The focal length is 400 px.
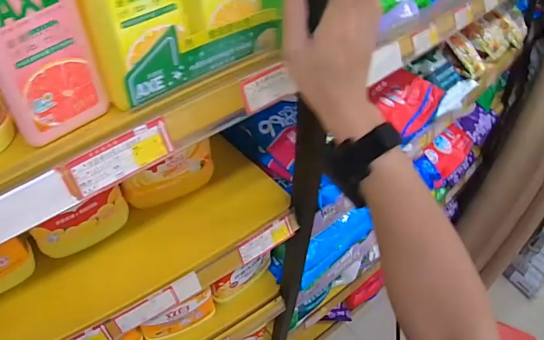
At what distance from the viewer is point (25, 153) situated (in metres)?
0.299

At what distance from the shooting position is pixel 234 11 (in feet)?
1.122

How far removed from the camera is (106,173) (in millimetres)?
317

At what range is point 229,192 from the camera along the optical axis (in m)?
0.621

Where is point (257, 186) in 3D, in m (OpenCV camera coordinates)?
(-0.022, 0.025, 0.627)

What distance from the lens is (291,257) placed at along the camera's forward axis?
71.6cm

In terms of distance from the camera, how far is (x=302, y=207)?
616mm

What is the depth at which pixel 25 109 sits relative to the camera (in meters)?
0.267

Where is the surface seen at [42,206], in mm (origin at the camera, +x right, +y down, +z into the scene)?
(-186, 32, 289)

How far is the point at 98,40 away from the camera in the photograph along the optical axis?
280 mm

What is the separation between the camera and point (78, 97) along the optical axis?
0.976 feet

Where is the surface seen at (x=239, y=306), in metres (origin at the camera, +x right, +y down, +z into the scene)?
(-0.055, 0.273, 0.770)
